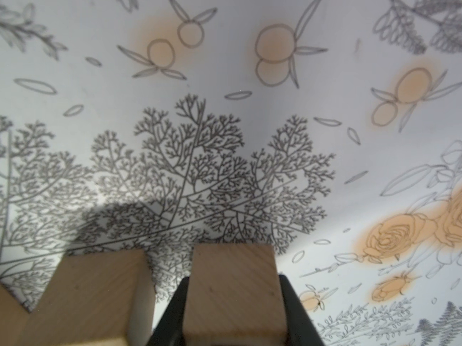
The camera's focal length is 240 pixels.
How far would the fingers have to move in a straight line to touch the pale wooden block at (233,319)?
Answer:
1.1 in.
